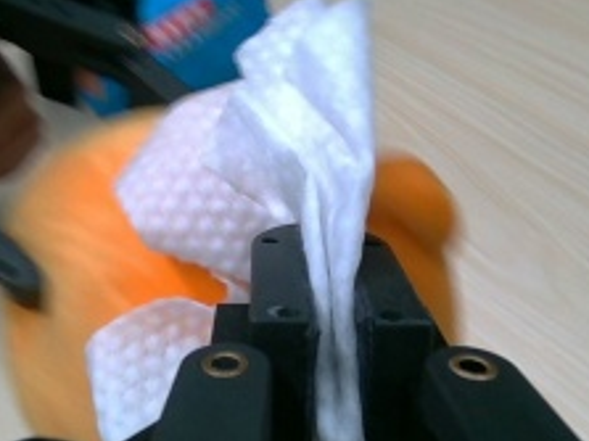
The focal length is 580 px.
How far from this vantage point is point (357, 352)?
0.084m

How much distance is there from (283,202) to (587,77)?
0.283m

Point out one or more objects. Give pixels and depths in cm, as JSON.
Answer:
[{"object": "white wipe", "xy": [299, 178], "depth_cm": 10.5}]

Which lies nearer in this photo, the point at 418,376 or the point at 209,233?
the point at 418,376

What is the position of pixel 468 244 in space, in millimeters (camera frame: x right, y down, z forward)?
(75, 10, 254)

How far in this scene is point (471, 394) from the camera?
6.5 centimetres

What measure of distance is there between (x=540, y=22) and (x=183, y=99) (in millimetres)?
293

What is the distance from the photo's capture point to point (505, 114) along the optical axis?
31.5 centimetres

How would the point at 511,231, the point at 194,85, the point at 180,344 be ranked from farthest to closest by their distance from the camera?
the point at 194,85
the point at 511,231
the point at 180,344

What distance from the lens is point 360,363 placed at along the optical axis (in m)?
0.082

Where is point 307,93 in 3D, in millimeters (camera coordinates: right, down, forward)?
(3, -27, 122)

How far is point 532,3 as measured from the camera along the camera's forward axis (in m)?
0.397

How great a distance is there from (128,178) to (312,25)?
0.057m

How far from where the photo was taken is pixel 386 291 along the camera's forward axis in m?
0.084

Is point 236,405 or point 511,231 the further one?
point 511,231

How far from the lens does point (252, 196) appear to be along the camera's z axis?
0.403 feet

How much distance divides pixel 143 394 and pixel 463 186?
210mm

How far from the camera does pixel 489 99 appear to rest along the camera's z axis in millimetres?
327
